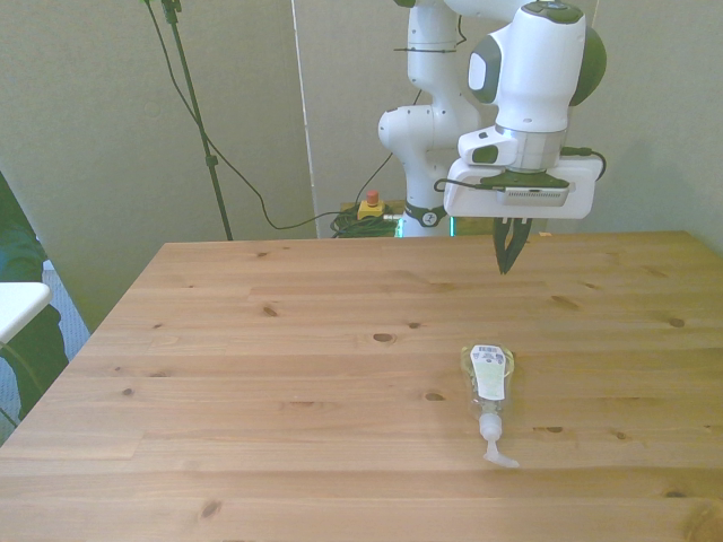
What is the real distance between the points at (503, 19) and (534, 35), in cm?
27.4
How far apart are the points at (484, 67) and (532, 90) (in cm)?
8.5
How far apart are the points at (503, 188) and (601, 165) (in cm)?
12.9
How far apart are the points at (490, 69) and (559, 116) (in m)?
0.104
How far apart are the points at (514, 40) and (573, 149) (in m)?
0.160
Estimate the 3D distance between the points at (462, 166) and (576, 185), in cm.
15.5
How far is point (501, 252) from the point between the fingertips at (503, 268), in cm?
3.7
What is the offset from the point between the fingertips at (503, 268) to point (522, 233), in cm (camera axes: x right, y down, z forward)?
1.3, -5.0, -4.5
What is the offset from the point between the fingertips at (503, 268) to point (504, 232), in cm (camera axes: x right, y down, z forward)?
-1.2, -5.1, -4.4
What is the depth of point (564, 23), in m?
0.479
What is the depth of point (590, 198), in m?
0.598
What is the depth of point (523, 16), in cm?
49.9
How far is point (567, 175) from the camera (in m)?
0.584
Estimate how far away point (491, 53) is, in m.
0.555
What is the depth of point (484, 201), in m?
0.610
